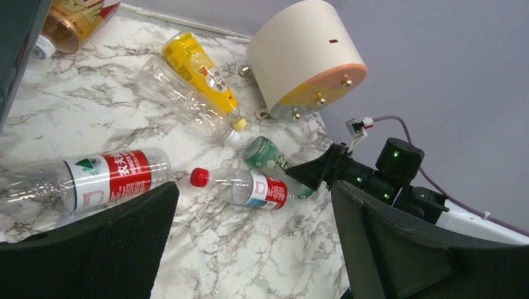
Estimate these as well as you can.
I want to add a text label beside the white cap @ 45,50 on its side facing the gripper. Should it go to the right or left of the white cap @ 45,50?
right
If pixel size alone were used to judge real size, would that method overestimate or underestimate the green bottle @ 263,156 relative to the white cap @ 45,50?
underestimate
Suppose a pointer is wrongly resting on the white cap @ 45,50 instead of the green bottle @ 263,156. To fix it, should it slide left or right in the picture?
right
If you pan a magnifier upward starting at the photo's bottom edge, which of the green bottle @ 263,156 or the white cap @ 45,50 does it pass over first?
the green bottle
